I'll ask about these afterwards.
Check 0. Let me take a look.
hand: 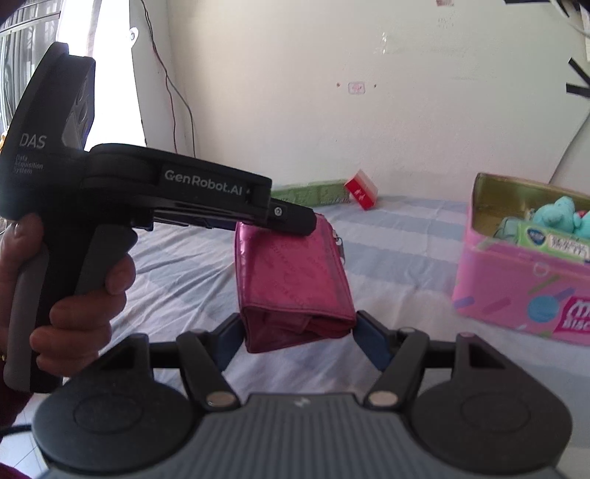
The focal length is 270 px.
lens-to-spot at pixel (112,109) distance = 62.1 cm
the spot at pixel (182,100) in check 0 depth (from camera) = 68.1 cm
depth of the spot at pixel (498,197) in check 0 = 36.2 cm
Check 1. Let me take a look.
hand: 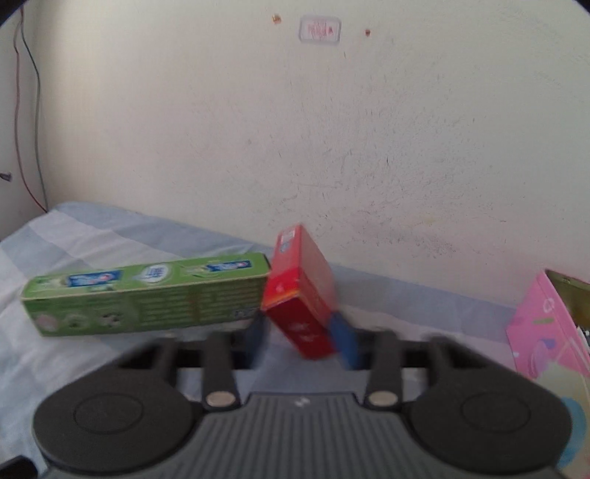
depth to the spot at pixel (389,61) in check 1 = 15.9 cm
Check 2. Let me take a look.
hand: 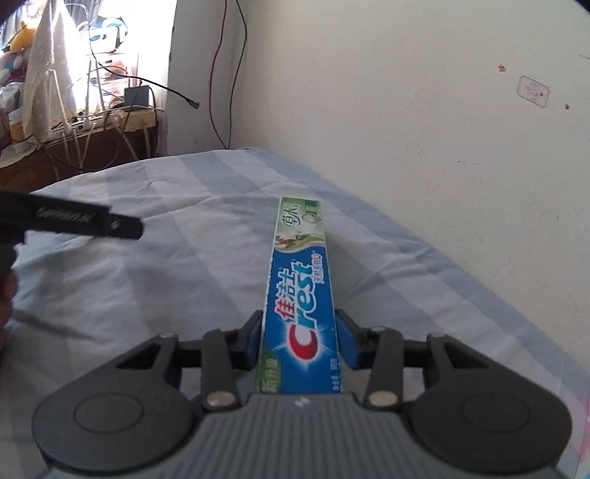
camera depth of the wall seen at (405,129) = 28.7 cm
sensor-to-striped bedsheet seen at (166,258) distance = 21.0 cm
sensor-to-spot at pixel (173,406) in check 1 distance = 5.0 cm
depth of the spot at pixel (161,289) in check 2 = 18.3 cm
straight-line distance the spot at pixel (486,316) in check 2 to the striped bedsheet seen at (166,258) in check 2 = 29.6 cm
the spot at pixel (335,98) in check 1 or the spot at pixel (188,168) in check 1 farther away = the spot at pixel (188,168) in check 1
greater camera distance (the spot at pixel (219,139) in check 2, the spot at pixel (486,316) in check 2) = the spot at pixel (219,139) in check 2
